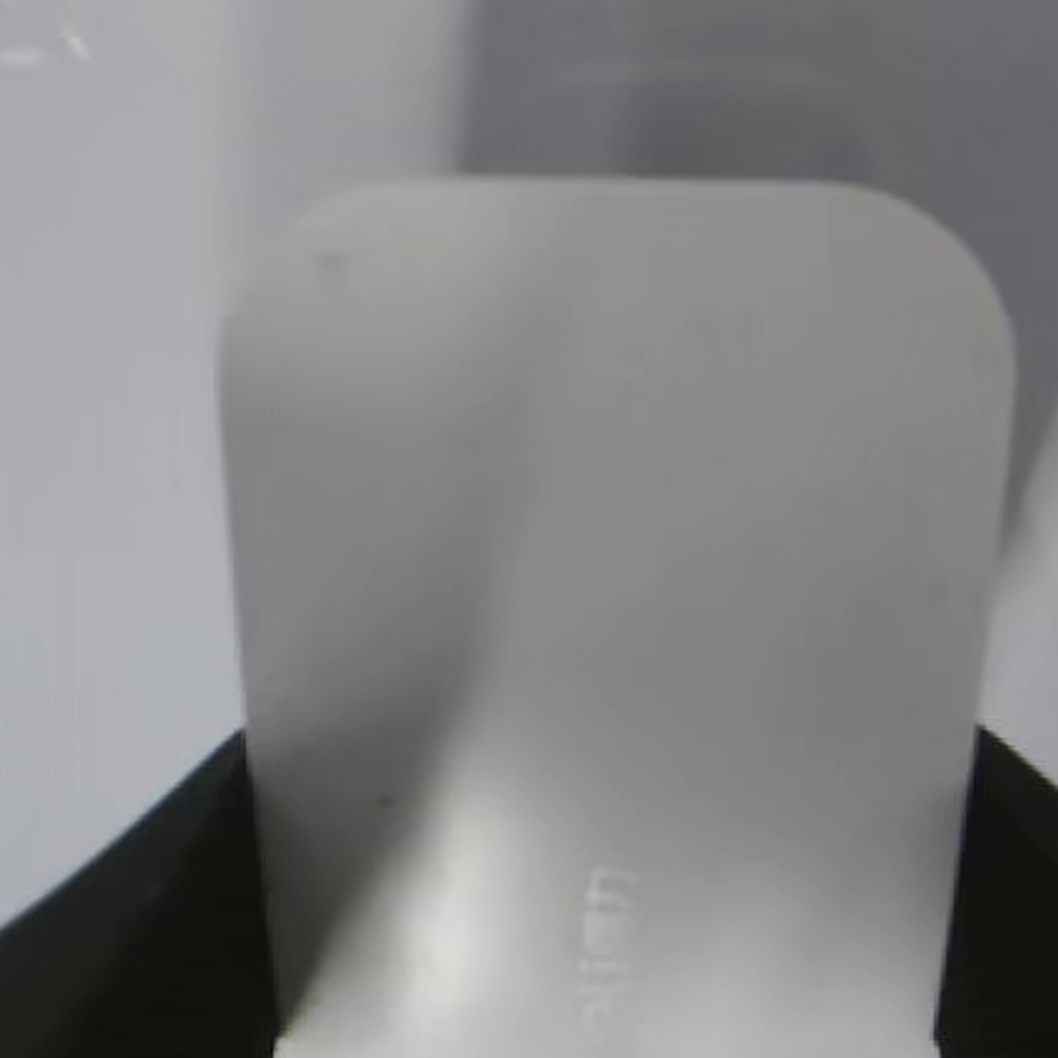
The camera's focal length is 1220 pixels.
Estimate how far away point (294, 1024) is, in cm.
10.9
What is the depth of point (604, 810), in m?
0.100
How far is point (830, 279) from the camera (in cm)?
9.0
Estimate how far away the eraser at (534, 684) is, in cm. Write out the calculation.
True size ≈ 6.0 cm
Endpoints: (244, 684), (977, 684)
Size in pixels = 977 − 244 = 733 px
Distance from the camera = focal length × true size ÷ size in pixels = 1220 × 6.0 ÷ 733 = 10.0 cm
